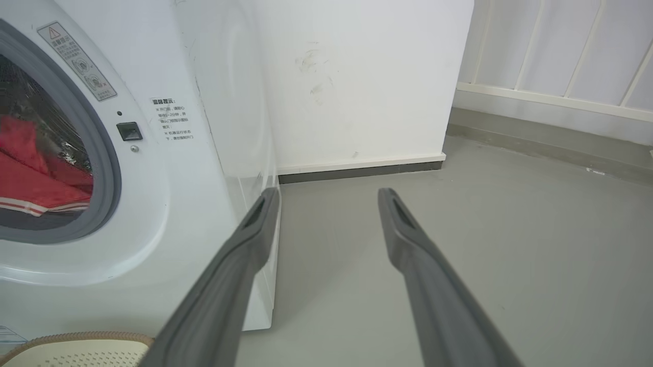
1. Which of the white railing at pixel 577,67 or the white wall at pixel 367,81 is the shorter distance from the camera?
the white wall
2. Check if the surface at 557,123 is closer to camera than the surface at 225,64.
no
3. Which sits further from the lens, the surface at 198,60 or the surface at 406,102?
the surface at 406,102
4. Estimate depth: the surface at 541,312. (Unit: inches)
21.9 inches
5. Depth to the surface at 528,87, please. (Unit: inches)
49.4 inches
